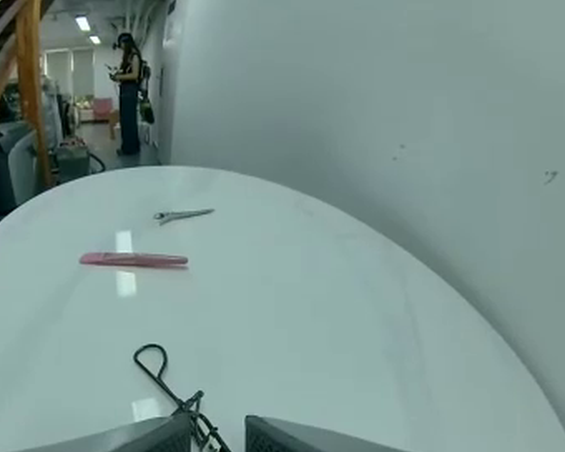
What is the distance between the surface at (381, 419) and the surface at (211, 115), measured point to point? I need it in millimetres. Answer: Just about 1551mm.
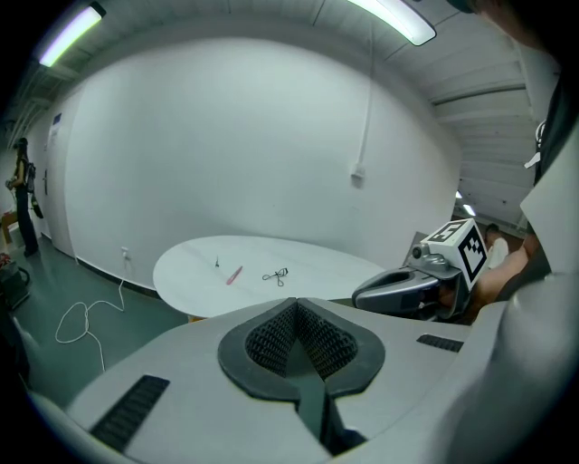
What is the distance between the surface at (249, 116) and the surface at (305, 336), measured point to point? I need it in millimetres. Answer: Just about 1023mm.
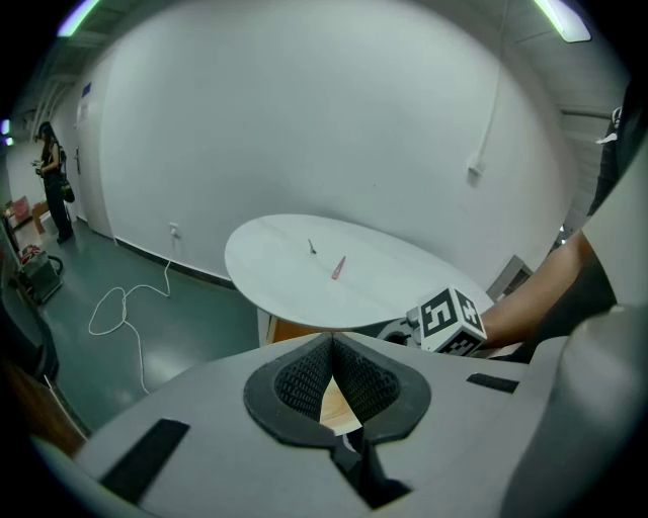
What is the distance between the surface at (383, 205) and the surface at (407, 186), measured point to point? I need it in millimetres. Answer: Just about 164mm.
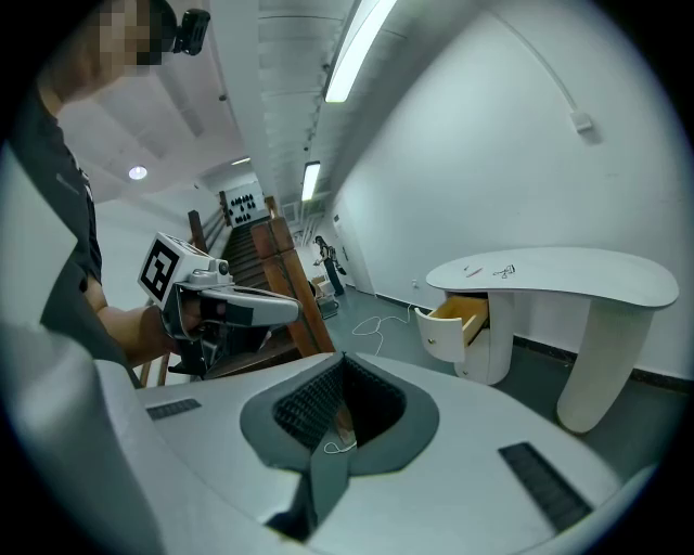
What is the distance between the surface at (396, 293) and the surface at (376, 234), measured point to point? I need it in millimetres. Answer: Just about 937mm.
